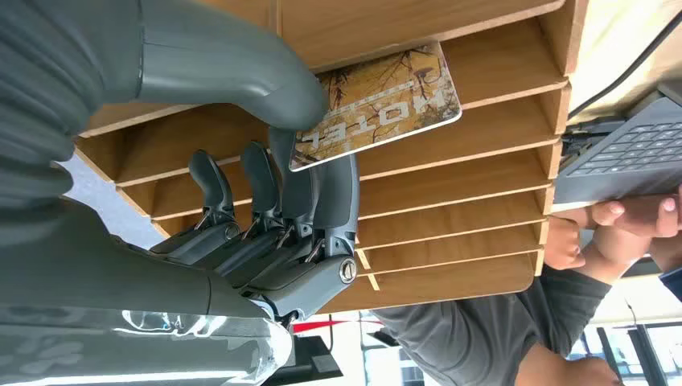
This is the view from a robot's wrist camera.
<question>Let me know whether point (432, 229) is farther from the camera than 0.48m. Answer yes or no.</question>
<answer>No</answer>
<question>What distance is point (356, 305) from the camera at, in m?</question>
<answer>~0.245m</answer>
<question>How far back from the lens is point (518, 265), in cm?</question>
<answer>~22.9cm</answer>
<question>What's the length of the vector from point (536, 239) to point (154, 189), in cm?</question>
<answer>~22.5cm</answer>
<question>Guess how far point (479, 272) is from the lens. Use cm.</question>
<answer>~23.5cm</answer>
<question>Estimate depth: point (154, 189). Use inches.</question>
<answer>~7.7in</answer>
